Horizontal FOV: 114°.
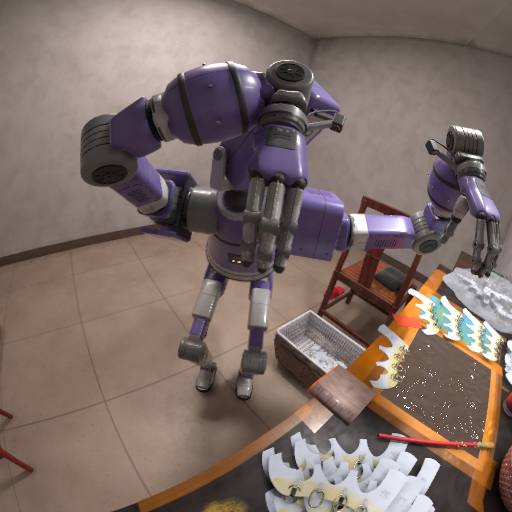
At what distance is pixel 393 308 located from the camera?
1190mm

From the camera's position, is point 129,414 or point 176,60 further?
point 176,60

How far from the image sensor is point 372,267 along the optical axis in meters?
1.269

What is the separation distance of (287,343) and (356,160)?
2.374 m

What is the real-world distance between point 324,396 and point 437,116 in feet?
8.964

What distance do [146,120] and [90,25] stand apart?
226.6 cm

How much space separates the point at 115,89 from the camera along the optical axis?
163.5cm

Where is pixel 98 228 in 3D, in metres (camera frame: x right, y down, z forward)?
(-1.503, -0.262, 2.130)

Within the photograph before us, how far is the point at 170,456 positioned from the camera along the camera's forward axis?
786 mm

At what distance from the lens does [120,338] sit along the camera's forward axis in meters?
1.293

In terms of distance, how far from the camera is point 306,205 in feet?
1.746

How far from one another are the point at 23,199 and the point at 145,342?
1.674 metres

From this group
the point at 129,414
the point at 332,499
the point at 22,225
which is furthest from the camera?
the point at 22,225

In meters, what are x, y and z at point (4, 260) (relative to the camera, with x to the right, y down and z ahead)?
(-2.296, 0.041, 1.547)

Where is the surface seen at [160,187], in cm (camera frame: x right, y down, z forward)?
(-20.2, -14.5, 50.6)

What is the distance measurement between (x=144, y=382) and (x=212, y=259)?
2.475ft

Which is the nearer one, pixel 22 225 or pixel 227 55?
pixel 22 225

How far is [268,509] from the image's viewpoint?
22.0cm

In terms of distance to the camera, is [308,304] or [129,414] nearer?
[129,414]

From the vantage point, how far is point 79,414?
82.4cm

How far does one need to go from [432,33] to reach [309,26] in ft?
4.783

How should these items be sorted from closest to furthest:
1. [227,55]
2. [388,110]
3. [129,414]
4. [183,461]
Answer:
[183,461]
[129,414]
[227,55]
[388,110]

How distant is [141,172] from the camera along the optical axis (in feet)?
1.308
